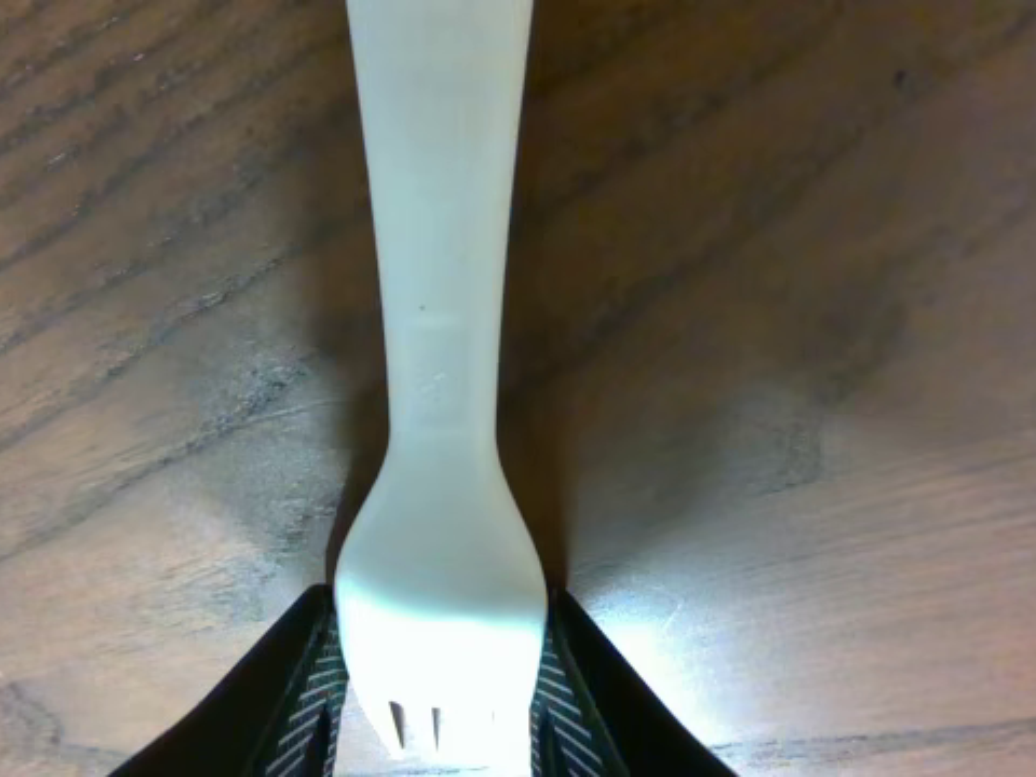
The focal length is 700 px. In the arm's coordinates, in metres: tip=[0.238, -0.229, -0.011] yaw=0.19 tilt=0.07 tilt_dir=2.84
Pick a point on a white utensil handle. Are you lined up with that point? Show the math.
White utensil handle: at (437, 46)
Where the gripper would land: (432, 642)
Gap right in the picture: about 0.000 m
Gap up in the picture: about 0.073 m
Picture right, in the arm's axes = (cos(yaw), sin(yaw)) = (cos(0.19), sin(0.19)) = (0.982, 0.189)
Picture up, in the arm's axes = (-sin(yaw), cos(yaw)) = (-0.189, 0.982)
Move = gap right * picture right + gap up * picture up = 0.000 * (0.982, 0.189) + 0.073 * (-0.189, 0.982) = (-0.014, 0.072) m
Goal = tip + move = (0.238, -0.229) + (-0.014, 0.072) = (0.224, -0.157) m
Distance to move = sqrt((-0.014)^2 + 0.072^2) = 0.073 m
Lined up (within 0.02 m)? 0.073 >= 0.02, so no
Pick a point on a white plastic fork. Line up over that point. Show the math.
White plastic fork: at (437, 573)
Where the gripper would land: (432, 642)
Gap right in the picture: about 0.000 m
Gap up in the picture: about 0.013 m
Picture right, in the arm's axes = (cos(yaw), sin(yaw)) = (cos(0.19), sin(0.19)) = (0.982, 0.189)
Picture up, in the arm's axes = (-sin(yaw), cos(yaw)) = (-0.189, 0.982)
Move = gap right * picture right + gap up * picture up = 0.000 * (0.982, 0.189) + 0.013 * (-0.189, 0.982) = (-0.002, 0.013) m
Goal = tip + move = (0.238, -0.229) + (-0.002, 0.013) = (0.236, -0.216) m
Distance to move = sqrt((-0.002)^2 + 0.013^2) = 0.013 m
Lined up already (within 0.02 m)? 0.013 < 0.02, so yes
